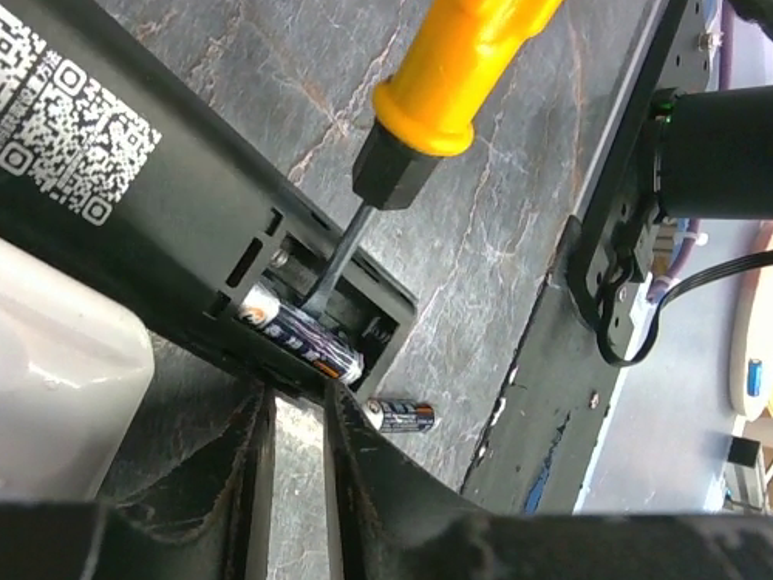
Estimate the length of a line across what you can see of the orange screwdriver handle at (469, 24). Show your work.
Real size ≈ 1.4 cm
Edges: (433, 1), (513, 53)
Size in pixels = √((513 − 433)² + (53 − 1)²) = 95 px
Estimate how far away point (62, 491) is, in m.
0.098
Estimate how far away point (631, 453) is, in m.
0.383
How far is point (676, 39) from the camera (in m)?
0.311
